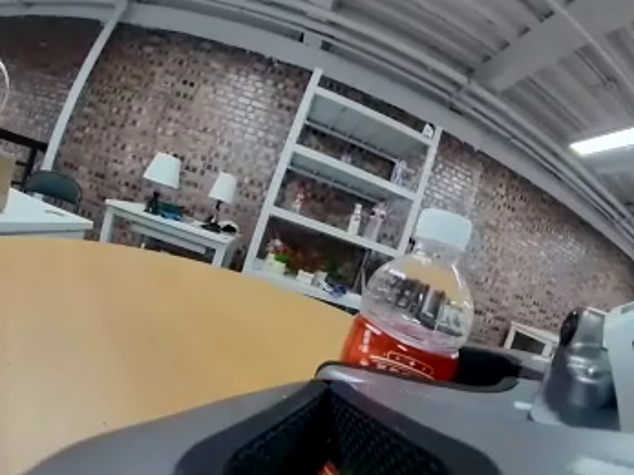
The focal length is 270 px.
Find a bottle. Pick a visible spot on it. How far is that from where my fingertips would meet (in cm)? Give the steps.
Where the fingertips would meet: at (347, 371), depth ≈ 11.0 cm
Bottle: at (412, 326), depth ≈ 12.4 cm
Ahead = object depth − fingertip depth = 12.4 − 11.0 = 1.4 cm
Right of the fingertips ≈ 3.2 cm
Down from the fingertips ≈ -1.5 cm
Distance = √(ahead² + right² + down²) = √(1.4² + 3.2² + (-1.5)²) = 3.8 cm
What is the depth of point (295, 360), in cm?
42.3
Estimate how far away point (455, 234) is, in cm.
13.9
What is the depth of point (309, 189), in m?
2.347
